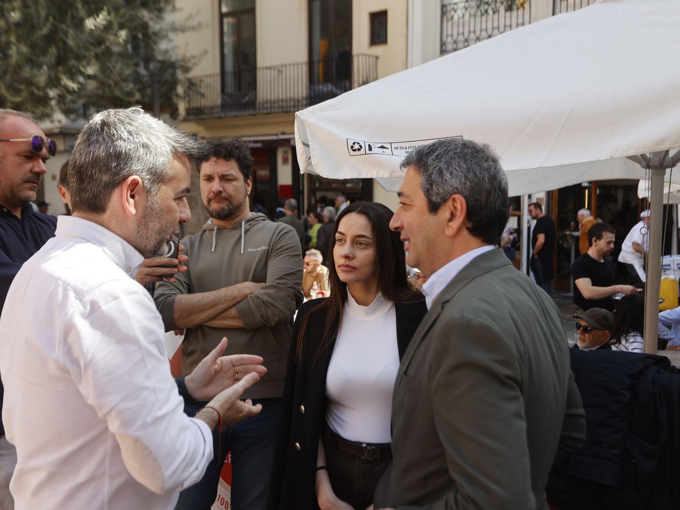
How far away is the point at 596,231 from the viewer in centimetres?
678

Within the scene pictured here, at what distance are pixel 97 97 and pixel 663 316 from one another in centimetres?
1198

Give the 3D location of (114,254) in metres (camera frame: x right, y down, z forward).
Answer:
(-0.59, 0.00, 1.60)

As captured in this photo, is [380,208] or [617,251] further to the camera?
[617,251]

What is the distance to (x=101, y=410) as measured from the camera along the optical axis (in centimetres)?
141

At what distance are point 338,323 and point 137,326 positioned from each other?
1150mm

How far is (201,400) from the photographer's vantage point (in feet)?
6.80

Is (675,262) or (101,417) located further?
(675,262)

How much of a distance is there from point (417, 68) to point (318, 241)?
974 centimetres

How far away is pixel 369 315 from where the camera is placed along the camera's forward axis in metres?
2.49

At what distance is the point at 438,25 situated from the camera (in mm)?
14860

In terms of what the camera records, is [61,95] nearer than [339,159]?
No

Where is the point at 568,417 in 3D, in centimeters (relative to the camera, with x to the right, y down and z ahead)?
(70, 50, 185)

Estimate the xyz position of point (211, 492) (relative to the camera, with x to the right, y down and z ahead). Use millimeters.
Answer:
(-576, 1065, 2749)

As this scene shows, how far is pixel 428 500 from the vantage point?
1.55 m

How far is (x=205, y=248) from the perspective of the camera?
3076mm

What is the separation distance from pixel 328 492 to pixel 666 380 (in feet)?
4.51

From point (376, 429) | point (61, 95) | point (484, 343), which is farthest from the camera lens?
point (61, 95)

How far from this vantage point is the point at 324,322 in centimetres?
249

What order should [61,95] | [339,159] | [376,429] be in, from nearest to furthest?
[376,429] → [339,159] → [61,95]

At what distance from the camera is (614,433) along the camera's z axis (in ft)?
7.69

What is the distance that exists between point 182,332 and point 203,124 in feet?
54.5

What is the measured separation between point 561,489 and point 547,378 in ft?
3.99
